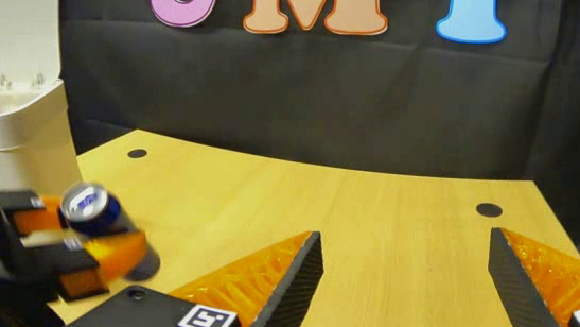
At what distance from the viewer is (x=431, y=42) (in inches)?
25.51

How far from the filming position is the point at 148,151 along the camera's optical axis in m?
0.864

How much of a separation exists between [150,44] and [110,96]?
239mm

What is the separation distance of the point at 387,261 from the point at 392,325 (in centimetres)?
13.2

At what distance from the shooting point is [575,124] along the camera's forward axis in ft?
1.989

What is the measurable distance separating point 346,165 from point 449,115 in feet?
0.915

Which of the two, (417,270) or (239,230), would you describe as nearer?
(417,270)

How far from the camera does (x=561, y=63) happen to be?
56.3cm

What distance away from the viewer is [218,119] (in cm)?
91.1

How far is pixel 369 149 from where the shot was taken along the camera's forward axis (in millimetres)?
797

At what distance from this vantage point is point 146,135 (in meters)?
0.967

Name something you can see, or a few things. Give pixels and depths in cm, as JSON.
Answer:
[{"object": "tabletop", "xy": [386, 290], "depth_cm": 43.0}]

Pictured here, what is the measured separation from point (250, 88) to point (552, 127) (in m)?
0.735

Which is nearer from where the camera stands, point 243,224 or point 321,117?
point 243,224

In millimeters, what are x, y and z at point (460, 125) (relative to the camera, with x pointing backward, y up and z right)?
(-697, 90, 372)

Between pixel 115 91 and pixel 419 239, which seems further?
pixel 115 91

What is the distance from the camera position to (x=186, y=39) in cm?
84.7

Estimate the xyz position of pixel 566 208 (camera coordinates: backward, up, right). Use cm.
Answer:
(-70.9, -17.0, 70.7)
